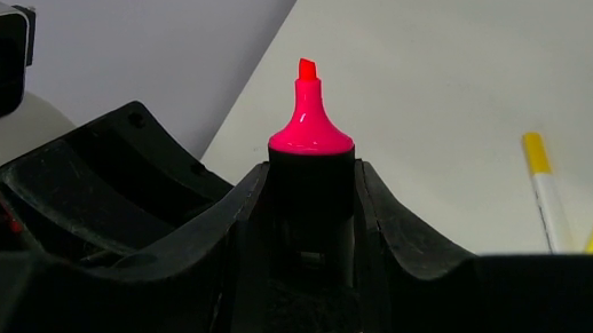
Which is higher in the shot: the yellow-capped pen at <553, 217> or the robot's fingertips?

the robot's fingertips

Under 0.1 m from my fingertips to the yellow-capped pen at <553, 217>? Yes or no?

no

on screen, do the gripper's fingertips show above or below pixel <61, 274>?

above

